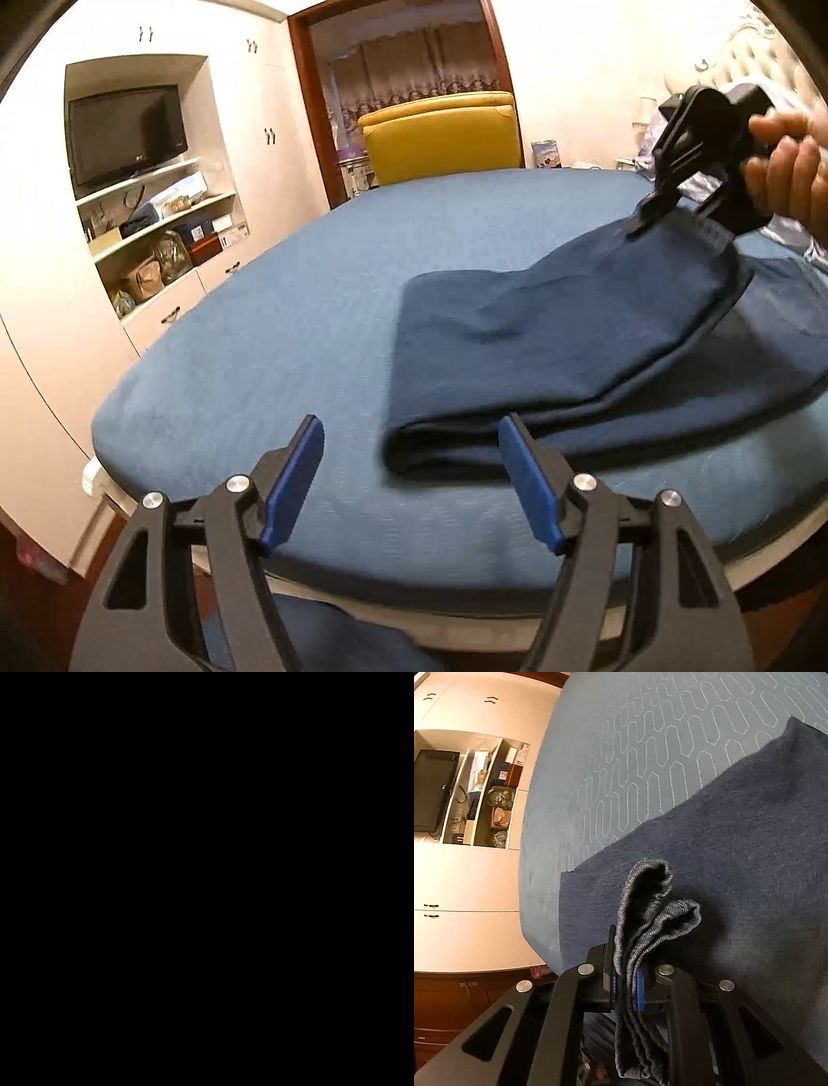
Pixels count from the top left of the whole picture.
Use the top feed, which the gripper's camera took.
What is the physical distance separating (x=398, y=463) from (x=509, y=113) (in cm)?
182.7

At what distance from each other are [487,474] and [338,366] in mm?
141

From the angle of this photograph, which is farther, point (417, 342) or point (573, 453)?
point (417, 342)

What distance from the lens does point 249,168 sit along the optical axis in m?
1.702

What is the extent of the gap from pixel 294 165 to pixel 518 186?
6.731 feet

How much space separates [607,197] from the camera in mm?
612

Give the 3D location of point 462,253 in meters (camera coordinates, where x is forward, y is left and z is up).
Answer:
(0.397, -0.063, 0.111)

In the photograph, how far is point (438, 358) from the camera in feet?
0.667

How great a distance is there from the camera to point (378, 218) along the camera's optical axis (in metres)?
0.713

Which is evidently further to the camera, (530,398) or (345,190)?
(345,190)

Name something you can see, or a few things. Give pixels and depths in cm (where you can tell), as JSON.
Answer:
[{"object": "wood-framed doorway", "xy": [312, 104], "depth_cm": 209.6}, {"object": "tufted cream headboard", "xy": [751, 57]}, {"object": "flat television", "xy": [127, 133]}, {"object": "yellow armchair", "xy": [441, 137], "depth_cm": 148.9}, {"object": "blue quilted bed", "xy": [290, 321], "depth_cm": 32.6}]

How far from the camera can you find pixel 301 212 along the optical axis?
2.279 metres

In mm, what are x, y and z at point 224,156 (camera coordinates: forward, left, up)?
(1494, 1188, 1153)

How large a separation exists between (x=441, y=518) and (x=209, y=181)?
7.488 feet

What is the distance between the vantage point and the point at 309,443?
0.096m

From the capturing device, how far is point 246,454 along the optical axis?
177 millimetres

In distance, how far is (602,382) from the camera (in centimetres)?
14.7

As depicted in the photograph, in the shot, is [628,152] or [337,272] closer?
[337,272]
